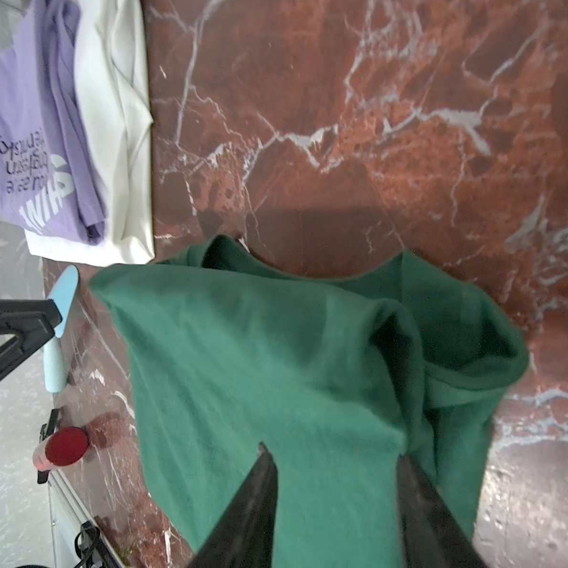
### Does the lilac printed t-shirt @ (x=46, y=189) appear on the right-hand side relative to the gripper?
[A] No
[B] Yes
A

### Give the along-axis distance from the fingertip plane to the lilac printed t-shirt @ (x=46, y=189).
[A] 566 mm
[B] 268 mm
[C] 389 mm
B

